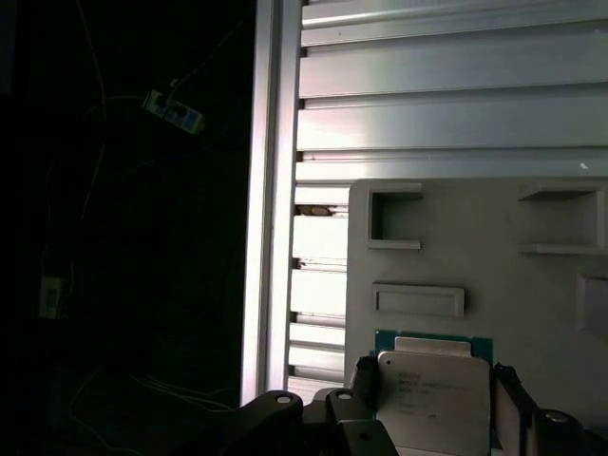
<question>what depth is the cpu at pixel (432,389) at
I need it in mm. Roughly is fine. Reply in plain English.</question>
<answer>Looks like 143 mm.</answer>
<question>Looking at this photo, what's the depth of the grey moulded tray at pixel (532,275) (mm)? Roughly is fine. Reply in plain English.</question>
<answer>Its depth is about 229 mm.</answer>
<question>How much farther away does the spot at pixel (210,154) sit than the spot at pixel (504,248) (mm)? Roughly is fine. Reply in plain English.</question>
<answer>The spot at pixel (210,154) is 919 mm farther back.</answer>
<question>Quick sanity check: the spot at pixel (442,179) more than 300 mm out from the camera?</question>
<answer>no</answer>
<question>Distance from camera: which is greater, the spot at pixel (248,135) or the spot at pixel (265,91)? Reply in plain English.</question>
<answer>The spot at pixel (248,135) is deeper.</answer>
